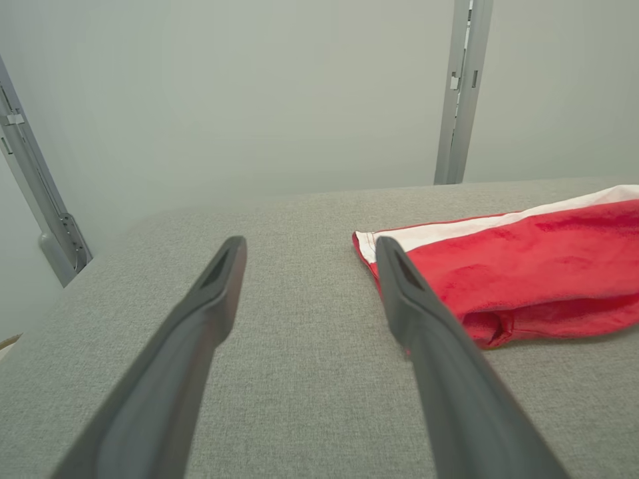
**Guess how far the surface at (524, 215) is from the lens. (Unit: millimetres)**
Approx. 325 mm.

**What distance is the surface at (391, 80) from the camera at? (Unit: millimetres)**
Approx. 704 mm.

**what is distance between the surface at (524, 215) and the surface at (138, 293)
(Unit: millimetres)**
Approx. 398 mm.

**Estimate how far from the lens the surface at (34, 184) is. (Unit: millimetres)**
Approx. 698 mm.

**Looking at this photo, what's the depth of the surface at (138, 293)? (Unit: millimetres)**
Approx. 329 mm.

